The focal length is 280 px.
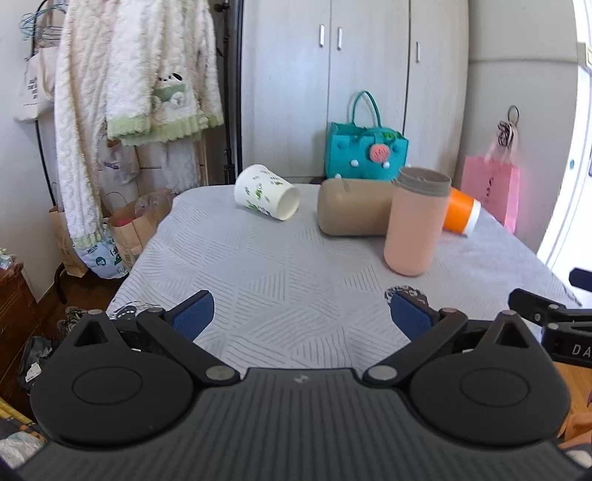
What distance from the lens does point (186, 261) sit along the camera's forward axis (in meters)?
0.304

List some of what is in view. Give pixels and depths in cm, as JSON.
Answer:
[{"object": "pink cup", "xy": [411, 225], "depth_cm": 26.7}, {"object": "teal bag", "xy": [365, 151], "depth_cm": 92.2}, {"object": "tan cup", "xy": [353, 207], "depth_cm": 33.4}, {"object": "grey patterned tablecloth", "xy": [281, 266], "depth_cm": 30.6}]

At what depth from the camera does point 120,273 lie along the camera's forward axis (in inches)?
39.90

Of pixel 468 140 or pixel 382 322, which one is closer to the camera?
pixel 382 322

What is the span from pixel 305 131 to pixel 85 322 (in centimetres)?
107.9

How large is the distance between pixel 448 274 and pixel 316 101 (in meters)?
0.904

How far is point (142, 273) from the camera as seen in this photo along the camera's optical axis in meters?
0.269

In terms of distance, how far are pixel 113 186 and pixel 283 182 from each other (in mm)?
1189

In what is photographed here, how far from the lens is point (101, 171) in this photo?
1065mm

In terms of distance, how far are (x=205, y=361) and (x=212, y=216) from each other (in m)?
0.363

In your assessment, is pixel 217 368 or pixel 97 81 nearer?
pixel 217 368

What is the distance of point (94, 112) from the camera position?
63.4 centimetres

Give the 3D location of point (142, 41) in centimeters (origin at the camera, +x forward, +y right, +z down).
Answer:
(47.0, -37.8, -45.6)

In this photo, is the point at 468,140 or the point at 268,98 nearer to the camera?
the point at 268,98

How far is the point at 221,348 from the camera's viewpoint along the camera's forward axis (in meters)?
0.200

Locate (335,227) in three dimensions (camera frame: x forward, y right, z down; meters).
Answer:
(0.347, 0.045, -0.003)

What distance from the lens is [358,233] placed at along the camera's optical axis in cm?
35.3

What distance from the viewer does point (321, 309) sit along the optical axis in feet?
0.816
